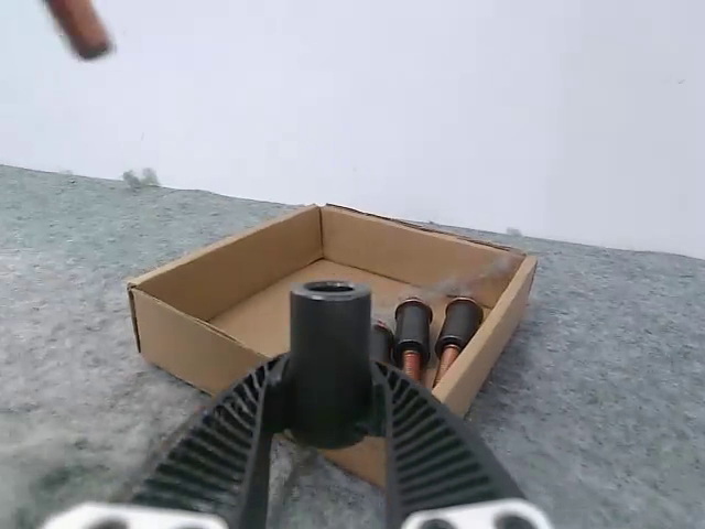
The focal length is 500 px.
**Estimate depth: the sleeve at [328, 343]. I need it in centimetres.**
10.8

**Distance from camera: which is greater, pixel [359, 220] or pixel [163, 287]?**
pixel [359, 220]

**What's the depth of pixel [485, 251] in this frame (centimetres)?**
28.9

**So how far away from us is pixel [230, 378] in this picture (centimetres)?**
20.7

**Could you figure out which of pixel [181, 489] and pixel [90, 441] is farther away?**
pixel [90, 441]

